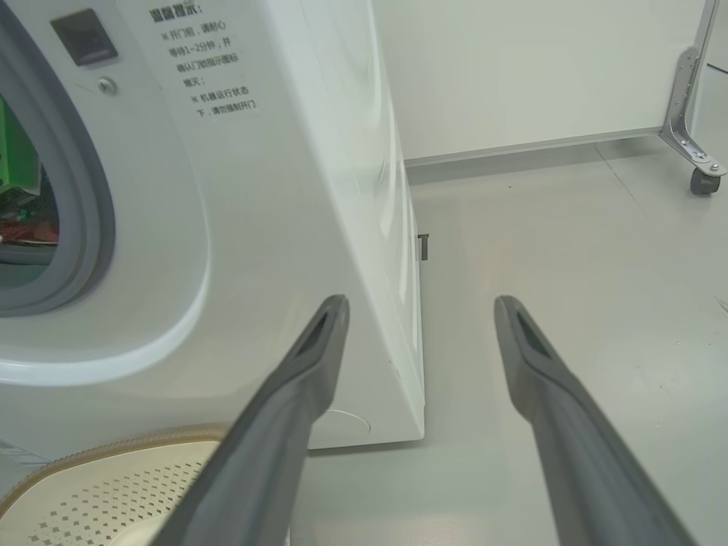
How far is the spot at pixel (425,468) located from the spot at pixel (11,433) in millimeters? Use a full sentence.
The segment joining the spot at pixel (425,468) and the spot at pixel (11,433) has a length of 489 mm.

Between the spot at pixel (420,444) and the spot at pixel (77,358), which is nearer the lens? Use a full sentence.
Looking at the spot at pixel (77,358) and the spot at pixel (420,444), what sits nearer the lens is the spot at pixel (77,358).

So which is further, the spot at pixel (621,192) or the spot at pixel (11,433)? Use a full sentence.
From the camera's viewpoint, the farther of the spot at pixel (621,192) and the spot at pixel (11,433) is the spot at pixel (621,192).

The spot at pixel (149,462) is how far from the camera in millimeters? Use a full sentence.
In this image, the depth of the spot at pixel (149,462) is roughly 400 mm.

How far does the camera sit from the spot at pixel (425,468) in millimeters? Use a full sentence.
The camera is separated from the spot at pixel (425,468) by 429 mm.

